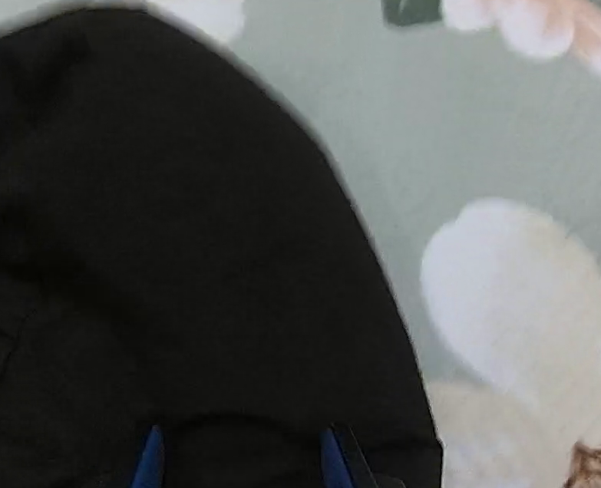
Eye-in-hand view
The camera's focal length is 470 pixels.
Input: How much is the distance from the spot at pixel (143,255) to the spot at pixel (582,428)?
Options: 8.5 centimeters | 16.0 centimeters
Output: 16.0 centimeters
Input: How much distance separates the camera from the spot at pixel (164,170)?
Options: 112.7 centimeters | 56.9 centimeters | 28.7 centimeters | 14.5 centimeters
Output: 14.5 centimeters
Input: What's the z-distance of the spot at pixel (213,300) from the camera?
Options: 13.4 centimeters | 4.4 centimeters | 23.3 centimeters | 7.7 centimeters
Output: 13.4 centimeters
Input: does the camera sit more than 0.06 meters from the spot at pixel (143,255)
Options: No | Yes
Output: Yes
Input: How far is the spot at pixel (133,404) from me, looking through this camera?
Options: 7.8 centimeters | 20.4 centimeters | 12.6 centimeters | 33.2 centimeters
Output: 12.6 centimeters
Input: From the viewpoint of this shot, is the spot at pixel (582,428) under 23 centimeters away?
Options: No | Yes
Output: Yes
